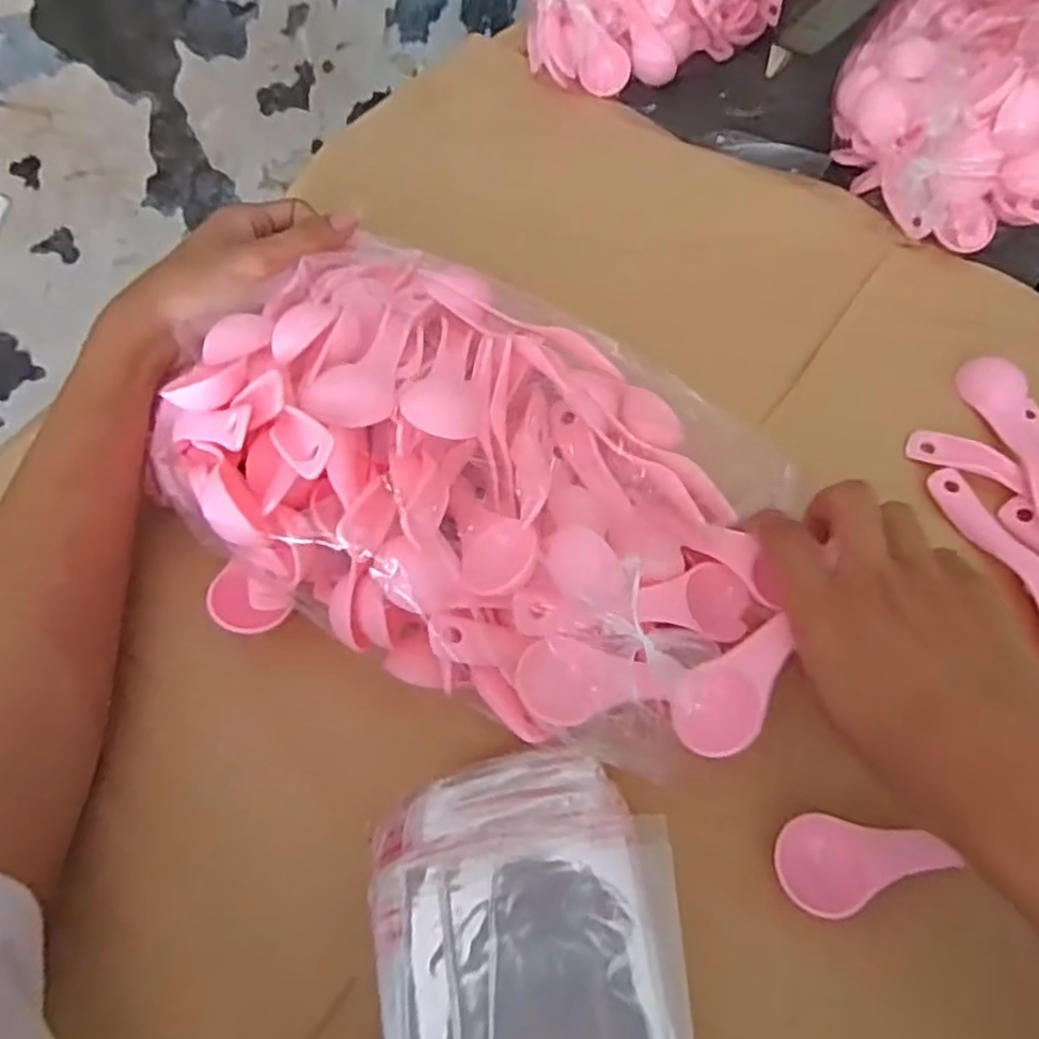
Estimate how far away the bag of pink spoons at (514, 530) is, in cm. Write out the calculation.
Edge pixels: (159, 395), (788, 636)
Physical size ≈ 30.4 cm
Size in pixels = √((788 − 159)² + (636 − 395)²) = 674 px
Focal length ≈ 740 px
Distance from the camera = focal length × physical size ÷ size in pixels = 740 × 30.4 ÷ 674 = 33.4 cm
